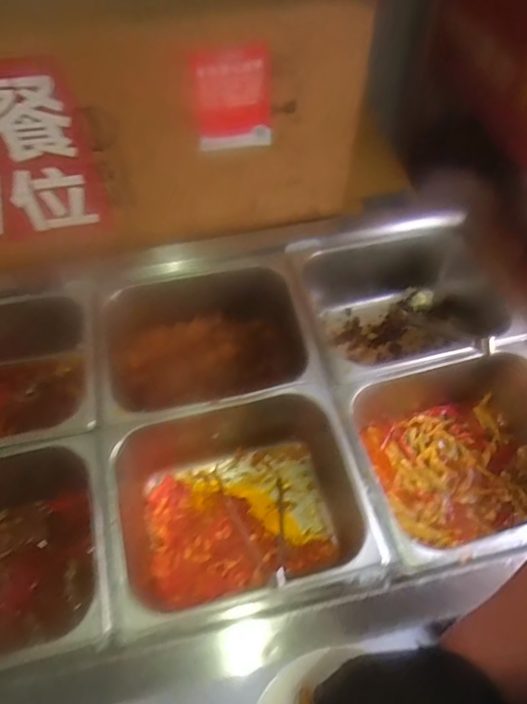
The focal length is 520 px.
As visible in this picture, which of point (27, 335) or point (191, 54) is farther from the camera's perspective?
point (27, 335)

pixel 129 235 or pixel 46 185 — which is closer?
pixel 46 185

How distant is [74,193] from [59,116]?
0.444ft

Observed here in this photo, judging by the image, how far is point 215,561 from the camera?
766mm

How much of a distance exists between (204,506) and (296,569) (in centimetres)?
17.0

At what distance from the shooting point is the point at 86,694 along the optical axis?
569mm

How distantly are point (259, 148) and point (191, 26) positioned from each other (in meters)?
0.214

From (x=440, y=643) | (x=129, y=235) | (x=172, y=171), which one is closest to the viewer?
(x=440, y=643)

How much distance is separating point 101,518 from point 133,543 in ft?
0.407

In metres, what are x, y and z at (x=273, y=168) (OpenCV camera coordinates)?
(0.016, -0.306, 0.861)

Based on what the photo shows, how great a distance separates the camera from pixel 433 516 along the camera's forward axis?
802 millimetres

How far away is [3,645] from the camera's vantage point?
2.338 feet

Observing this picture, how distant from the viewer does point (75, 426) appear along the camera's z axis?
2.386 ft

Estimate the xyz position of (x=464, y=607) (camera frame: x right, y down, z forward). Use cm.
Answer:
(23.6, 30.0, 60.8)

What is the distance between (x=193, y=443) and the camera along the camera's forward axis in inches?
31.92

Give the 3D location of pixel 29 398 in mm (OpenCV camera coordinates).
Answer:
(-415, 83, 917)

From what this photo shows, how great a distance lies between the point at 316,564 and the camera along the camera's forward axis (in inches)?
30.88

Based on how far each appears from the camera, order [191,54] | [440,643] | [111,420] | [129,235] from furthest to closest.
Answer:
1. [129,235]
2. [111,420]
3. [191,54]
4. [440,643]

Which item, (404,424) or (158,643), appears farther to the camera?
(404,424)

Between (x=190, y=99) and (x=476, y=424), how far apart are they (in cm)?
68.9

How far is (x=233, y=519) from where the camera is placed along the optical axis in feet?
2.582

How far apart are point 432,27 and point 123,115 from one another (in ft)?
2.815

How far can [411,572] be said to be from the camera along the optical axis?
62.4 centimetres
